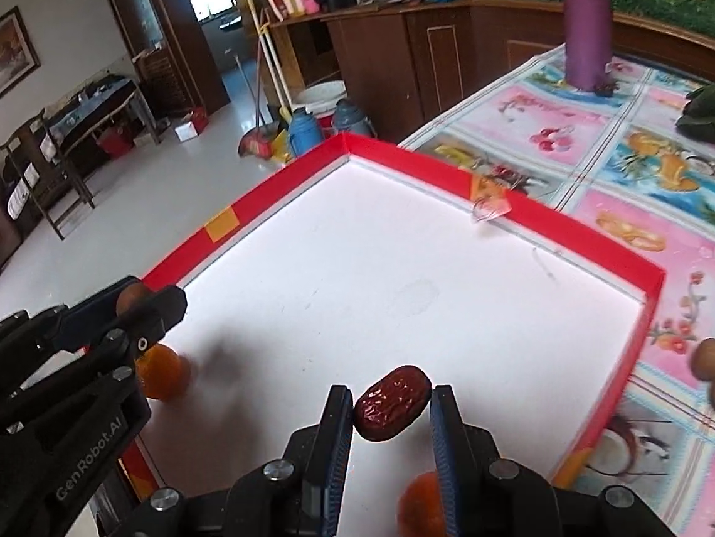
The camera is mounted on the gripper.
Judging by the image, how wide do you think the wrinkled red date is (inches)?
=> 0.7
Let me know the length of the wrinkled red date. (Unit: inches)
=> 1.1
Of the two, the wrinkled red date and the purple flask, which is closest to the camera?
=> wrinkled red date
